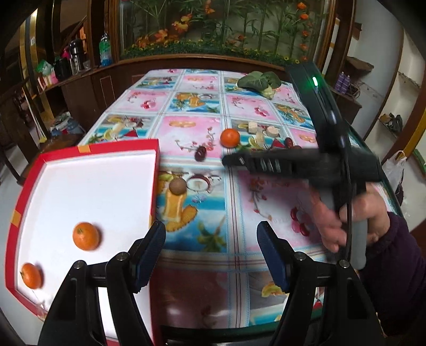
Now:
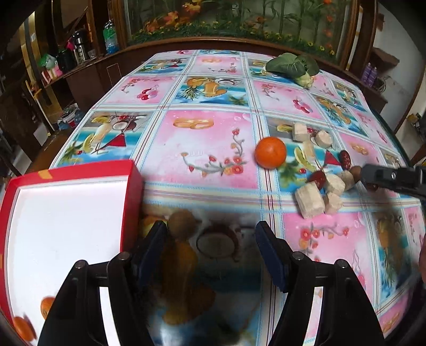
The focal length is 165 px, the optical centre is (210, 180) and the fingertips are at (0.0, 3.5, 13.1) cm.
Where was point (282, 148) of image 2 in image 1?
[236, 135]
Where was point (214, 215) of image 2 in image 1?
[196, 170]
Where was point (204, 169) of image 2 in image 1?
[190, 148]
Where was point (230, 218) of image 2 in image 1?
[205, 171]
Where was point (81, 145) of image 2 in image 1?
[102, 135]
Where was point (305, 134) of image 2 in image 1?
[255, 128]
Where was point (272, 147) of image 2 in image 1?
[230, 134]
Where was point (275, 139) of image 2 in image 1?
[232, 130]
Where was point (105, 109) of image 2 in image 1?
[117, 113]
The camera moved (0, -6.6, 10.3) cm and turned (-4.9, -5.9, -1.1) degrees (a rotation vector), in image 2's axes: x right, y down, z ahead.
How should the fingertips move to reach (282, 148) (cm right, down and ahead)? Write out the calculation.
In image 1: (236, 135)
Lens distortion: small
Corrected for the turn = (236, 135) rotated by (4.9, 5.9, 1.1) degrees = (256, 119)
Shift in y = 119 - 148 = -29 px
Pixels from centre = 119 - 180 = -61 px
Depth = (focal length × move down - pixels from centre × move ahead) / shift = (165 × (-6.6) - (-61) × 10.3) / (-29) = (-1089 - (-628.3)) / (-29) = -460.7 / (-29) = 15.9 cm
Right of the camera ≈ 7.5 cm
Down from the camera ≈ -3.3 cm
Offset = (right, down, depth) - fingertips = (7.5, -3.3, 15.9) - (0.0, 3.5, 13.1) = (7.5, -6.8, 2.8) cm
Between the fingers? no
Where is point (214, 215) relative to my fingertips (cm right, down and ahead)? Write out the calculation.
In image 1: (196, 170)
Lens distortion: small
Corrected for the turn = (196, 170) rotated by (4.9, 5.9, 1.1) degrees = (213, 156)
Shift in y = 156 - 215 = -59 px
Pixels from centre = 156 - 180 = -24 px
Depth = (focal length × move down - pixels from centre × move ahead) / shift = (165 × (-6.6) - (-24) × 10.3) / (-59) = (-1089 - (-247.2)) / (-59) = -841.8 / (-59) = 14.3 cm
Right of the camera = (x - centre x) × depth / focal length = (214 - 210) × 14.3 / 165 = 0.3 cm
Down from the camera = (y - centre y) × depth / focal length = (215 - 180) × 14.3 / 165 = 3.0 cm
Offset = (right, down, depth) - fingertips = (0.3, 3.0, 14.3) - (0.0, 3.5, 13.1) = (0.3, -0.5, 1.2) cm
Between the fingers? maybe
